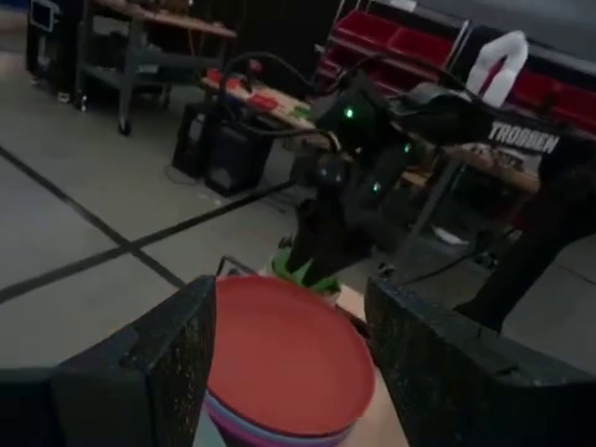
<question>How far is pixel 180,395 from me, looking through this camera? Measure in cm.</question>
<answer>Looks like 7 centimetres.</answer>
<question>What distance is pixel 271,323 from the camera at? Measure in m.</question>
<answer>It's about 0.45 metres away.</answer>
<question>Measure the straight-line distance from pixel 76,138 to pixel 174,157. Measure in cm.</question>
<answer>The distance is about 79 centimetres.</answer>
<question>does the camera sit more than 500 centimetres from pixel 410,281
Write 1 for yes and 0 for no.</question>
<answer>0</answer>
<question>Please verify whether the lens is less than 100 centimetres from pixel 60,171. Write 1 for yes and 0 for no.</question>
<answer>0</answer>
